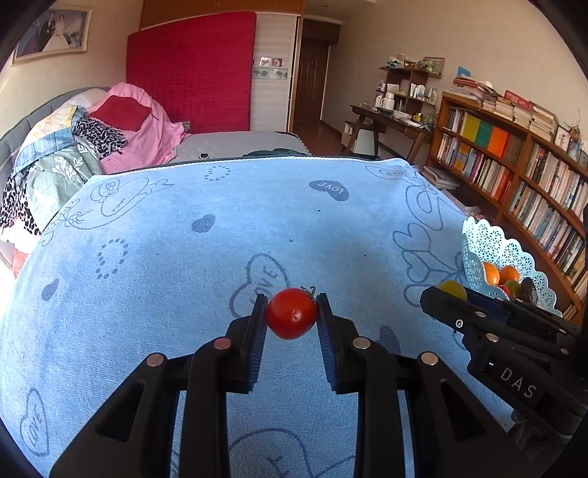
[INFO] the red mattress at (194, 65)-the small red tomato at (293, 311) closer to camera: small red tomato
[INFO] width of the small red tomato at (293, 311) (cm): 2.7
